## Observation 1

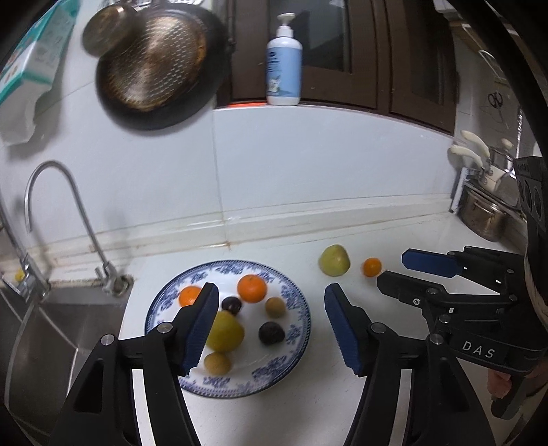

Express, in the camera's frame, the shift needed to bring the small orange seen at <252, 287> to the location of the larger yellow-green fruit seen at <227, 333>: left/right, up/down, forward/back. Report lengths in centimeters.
2 centimetres left, 4 centimetres down and 7 centimetres back

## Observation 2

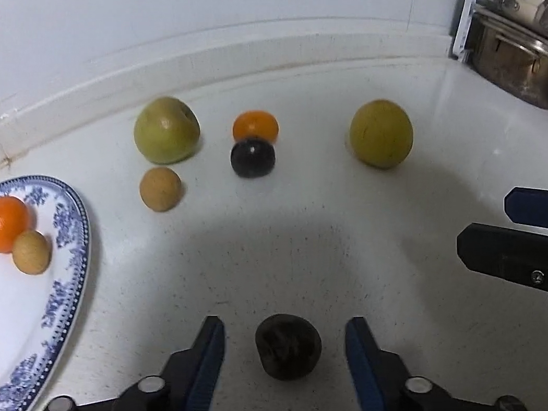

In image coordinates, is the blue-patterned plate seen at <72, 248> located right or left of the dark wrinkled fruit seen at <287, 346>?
left

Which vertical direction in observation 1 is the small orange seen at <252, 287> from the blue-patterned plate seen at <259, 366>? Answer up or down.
up

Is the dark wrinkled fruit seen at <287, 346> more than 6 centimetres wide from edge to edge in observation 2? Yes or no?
no

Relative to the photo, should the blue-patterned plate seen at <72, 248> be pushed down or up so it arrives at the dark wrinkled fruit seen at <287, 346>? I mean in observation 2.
down

